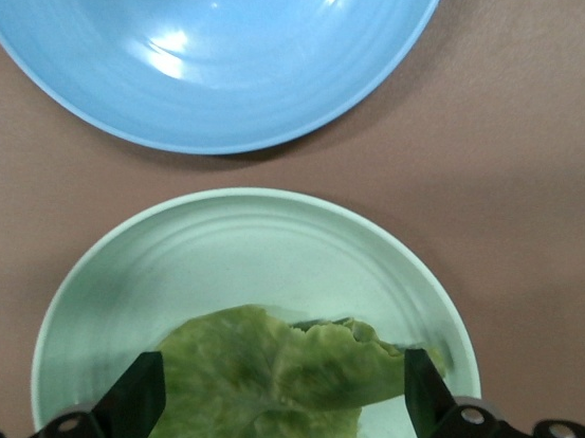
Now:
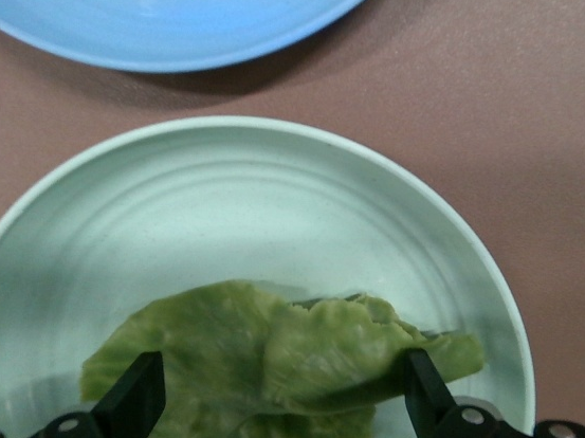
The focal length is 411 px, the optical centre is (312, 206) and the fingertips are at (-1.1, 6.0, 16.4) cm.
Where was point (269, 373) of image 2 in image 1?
[277, 379]
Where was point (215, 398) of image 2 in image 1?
[234, 397]
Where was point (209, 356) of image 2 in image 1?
[231, 364]
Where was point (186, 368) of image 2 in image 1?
[213, 373]
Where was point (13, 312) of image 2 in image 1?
[84, 318]
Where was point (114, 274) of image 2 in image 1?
[158, 297]
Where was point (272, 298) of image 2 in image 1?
[278, 322]
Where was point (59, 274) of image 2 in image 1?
[117, 296]
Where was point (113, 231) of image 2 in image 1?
[158, 265]
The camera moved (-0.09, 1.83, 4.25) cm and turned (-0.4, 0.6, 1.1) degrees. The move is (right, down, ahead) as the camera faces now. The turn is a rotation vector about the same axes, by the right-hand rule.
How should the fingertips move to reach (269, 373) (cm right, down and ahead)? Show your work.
Match in image 1: (277, 379)
Lens distortion: small
With the camera's turn undone = (277, 379) rotated by (0.4, -0.6, -1.1) degrees = (276, 376)
Parallax in x = 276 - 269 = 7 px, too small to triangulate
Depth ≈ 13.7 cm
Right of the camera = (x - centre x) * depth / focal length = (269 - 312) * 13.7 / 411 = -1.4 cm
Down from the camera = (y - centre y) * depth / focal length = (373 - 206) * 13.7 / 411 = 5.6 cm
Offset = (right, down, depth) - fingertips = (-1.4, 5.6, 13.7) - (-1.1, 6.0, 16.4) = (-0.3, -0.4, -2.7) cm
Between the fingers? maybe
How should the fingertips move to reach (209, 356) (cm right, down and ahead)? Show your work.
Match in image 1: (231, 364)
Lens distortion: small
With the camera's turn undone = (231, 364) rotated by (0.4, -0.6, -1.1) degrees = (230, 363)
Parallax in x = 230 - 209 = 21 px
Pixels from centre = 230 - 312 = -82 px
Depth = (focal length * move right - pixels from centre * move ahead) / parallax = (411 * (-0.09) - (-82) * 4.25) / 21 = (-36.99 - (-348.5)) / 21 = 311.51 / 21 = 14.8 cm
Right of the camera = (x - centre x) * depth / focal length = (209 - 312) * 14.8 / 411 = -3.7 cm
Down from the camera = (y - centre y) * depth / focal length = (356 - 206) * 14.8 / 411 = 5.4 cm
Offset = (right, down, depth) - fingertips = (-3.7, 5.4, 14.8) - (-1.1, 6.0, 16.4) = (-2.6, -0.6, -1.6) cm
Between the fingers? maybe
